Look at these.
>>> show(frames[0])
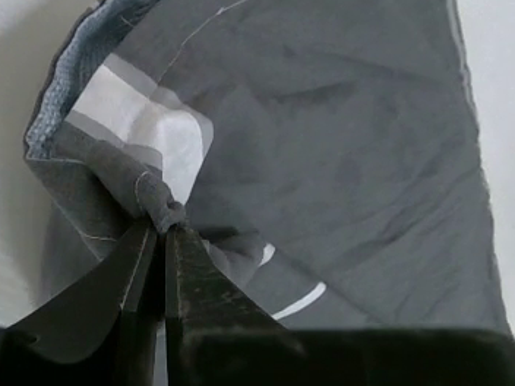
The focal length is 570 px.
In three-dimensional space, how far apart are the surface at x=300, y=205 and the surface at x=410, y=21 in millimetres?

about 150 mm

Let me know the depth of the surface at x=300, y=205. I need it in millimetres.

about 332 mm

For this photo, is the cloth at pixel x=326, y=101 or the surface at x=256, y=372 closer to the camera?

the surface at x=256, y=372

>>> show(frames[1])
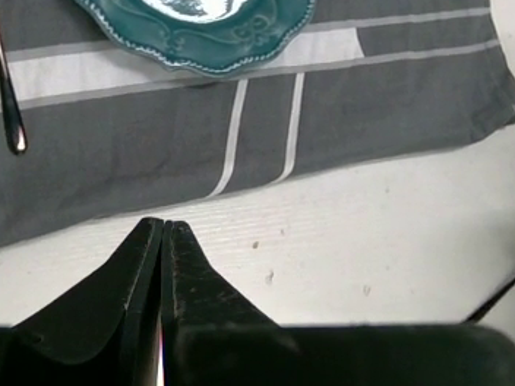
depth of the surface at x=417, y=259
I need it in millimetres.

about 503 mm

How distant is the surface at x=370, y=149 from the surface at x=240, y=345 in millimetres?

about 441 mm

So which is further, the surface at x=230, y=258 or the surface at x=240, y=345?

the surface at x=230, y=258

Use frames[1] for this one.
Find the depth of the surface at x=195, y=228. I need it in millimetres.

about 406 mm

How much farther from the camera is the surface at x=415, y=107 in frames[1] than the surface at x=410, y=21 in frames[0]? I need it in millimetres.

100 mm

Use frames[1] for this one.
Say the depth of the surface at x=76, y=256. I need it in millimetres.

about 364 mm

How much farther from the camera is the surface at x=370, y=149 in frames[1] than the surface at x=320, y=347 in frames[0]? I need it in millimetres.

429 mm

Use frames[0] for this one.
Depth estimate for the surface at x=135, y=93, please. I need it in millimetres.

about 241 mm

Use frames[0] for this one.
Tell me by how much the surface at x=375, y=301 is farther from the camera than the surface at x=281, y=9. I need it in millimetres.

about 78 mm

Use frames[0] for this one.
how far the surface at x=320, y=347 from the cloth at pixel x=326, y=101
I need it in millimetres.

about 311 mm

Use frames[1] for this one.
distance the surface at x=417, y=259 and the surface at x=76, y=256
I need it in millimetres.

about 286 mm

